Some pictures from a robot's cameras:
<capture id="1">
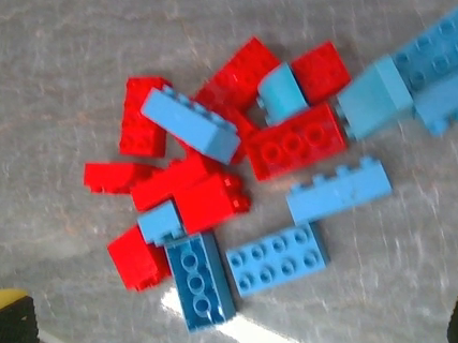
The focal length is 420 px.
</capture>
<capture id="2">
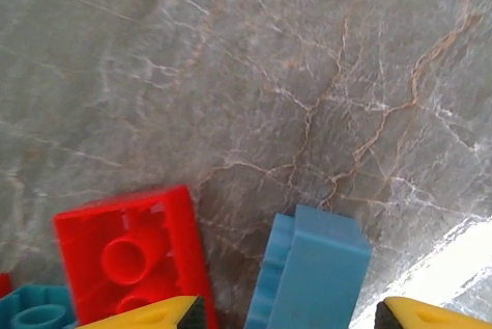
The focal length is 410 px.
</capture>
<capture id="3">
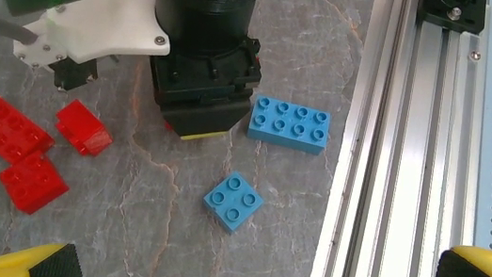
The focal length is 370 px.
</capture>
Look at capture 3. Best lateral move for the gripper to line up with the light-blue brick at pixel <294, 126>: right.
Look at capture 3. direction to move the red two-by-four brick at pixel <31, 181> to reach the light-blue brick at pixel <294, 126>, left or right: right
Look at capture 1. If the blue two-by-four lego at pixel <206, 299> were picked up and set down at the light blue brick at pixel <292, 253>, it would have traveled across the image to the right.
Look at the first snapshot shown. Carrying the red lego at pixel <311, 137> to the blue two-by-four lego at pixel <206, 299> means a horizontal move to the left in the frame.
